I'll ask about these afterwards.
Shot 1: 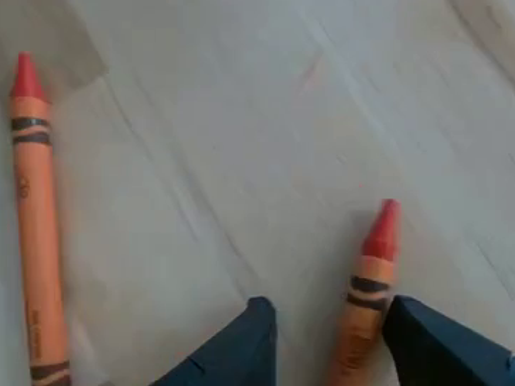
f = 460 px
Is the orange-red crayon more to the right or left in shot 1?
left
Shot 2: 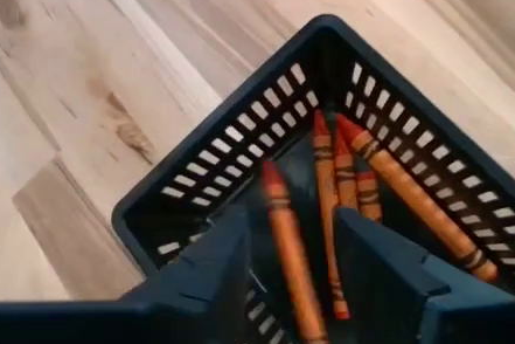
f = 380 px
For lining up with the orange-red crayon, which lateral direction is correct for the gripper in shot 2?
right
